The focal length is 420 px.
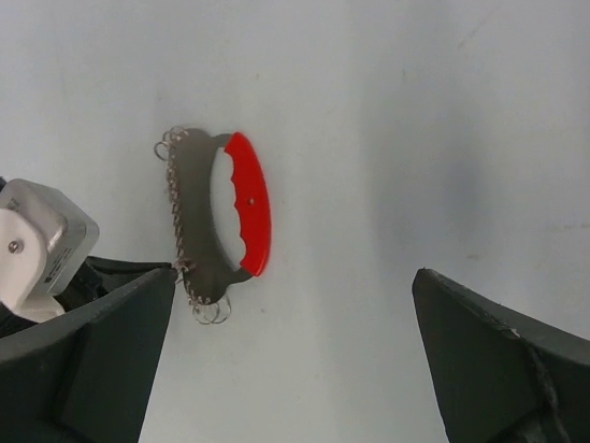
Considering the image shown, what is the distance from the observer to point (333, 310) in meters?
0.309

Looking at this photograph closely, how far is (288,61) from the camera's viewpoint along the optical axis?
333 mm

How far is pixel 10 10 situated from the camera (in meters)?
0.523

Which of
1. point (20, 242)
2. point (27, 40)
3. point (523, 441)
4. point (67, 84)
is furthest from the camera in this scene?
point (27, 40)

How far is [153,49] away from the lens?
15.92 inches

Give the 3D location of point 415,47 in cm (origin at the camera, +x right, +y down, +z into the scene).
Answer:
(8.2, -11.8, 28.6)

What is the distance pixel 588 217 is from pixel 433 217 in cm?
8.6

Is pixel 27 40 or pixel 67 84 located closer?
pixel 67 84

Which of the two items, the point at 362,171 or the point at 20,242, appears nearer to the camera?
the point at 20,242

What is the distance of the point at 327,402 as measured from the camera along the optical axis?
309 mm

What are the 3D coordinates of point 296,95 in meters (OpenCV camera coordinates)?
(0.001, -0.098, 0.329)

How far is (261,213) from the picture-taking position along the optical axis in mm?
338

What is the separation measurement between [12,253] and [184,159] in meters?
0.213

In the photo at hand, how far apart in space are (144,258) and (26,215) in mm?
226

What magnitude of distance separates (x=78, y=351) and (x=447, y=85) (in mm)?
265

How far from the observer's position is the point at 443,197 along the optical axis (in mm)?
274

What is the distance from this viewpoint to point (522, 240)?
25.2 centimetres

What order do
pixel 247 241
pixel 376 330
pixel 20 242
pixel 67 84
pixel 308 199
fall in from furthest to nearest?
pixel 67 84 > pixel 247 241 > pixel 308 199 > pixel 376 330 > pixel 20 242

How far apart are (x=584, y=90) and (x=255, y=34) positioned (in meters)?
0.240

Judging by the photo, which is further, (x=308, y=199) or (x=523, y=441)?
(x=308, y=199)

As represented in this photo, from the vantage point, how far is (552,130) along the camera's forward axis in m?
0.246

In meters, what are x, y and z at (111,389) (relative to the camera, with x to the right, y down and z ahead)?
(-0.045, 0.041, 0.100)

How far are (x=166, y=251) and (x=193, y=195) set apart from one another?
0.062 m
